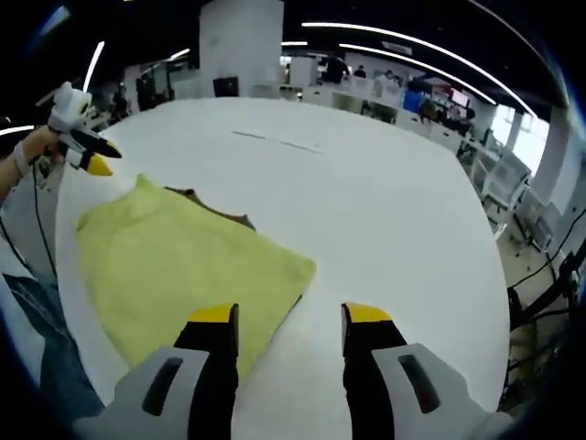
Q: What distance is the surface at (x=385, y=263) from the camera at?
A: The surface at (x=385, y=263) sits about 20.7 cm away.
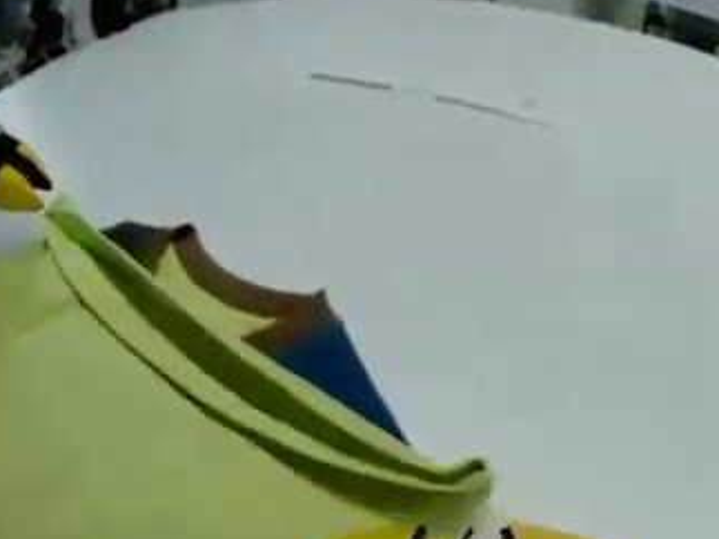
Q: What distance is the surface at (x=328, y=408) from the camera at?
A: The surface at (x=328, y=408) sits about 16.8 cm away.
